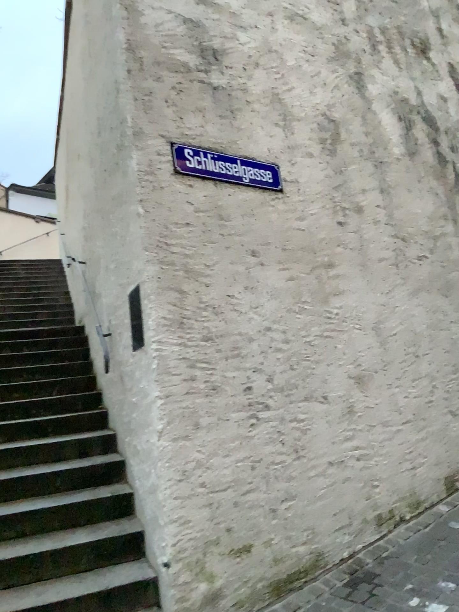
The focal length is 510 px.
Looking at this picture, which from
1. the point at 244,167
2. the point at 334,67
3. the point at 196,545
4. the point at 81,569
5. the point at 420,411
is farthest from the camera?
the point at 334,67

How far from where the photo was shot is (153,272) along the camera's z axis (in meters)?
2.90

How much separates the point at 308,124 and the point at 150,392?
2.53 metres

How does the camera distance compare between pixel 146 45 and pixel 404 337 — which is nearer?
pixel 146 45

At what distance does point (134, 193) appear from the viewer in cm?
319

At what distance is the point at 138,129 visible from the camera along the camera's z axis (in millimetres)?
3213

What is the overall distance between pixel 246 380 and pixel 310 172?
1.78 meters

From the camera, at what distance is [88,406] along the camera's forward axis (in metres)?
4.52

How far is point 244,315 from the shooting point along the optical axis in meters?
3.19

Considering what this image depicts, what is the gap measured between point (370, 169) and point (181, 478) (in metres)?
3.07

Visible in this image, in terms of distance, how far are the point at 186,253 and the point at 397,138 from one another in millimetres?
2843

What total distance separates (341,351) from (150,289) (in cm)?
150

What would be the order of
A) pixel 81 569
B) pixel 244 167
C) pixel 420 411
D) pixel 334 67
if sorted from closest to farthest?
pixel 81 569 → pixel 244 167 → pixel 420 411 → pixel 334 67

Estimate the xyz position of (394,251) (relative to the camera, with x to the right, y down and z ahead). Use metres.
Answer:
(1.40, -0.41, 4.30)

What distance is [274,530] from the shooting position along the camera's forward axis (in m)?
2.89

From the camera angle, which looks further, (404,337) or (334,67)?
(334,67)

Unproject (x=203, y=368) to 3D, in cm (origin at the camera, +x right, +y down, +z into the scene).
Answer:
(-14, 39, 292)

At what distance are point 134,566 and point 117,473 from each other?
3.01 feet

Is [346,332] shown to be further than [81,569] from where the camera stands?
Yes

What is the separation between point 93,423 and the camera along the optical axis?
4.31 metres

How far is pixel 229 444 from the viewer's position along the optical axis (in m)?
2.88

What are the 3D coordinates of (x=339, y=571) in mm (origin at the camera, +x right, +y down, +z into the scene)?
(647, 1584, 2965)

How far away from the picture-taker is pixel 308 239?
3707 mm
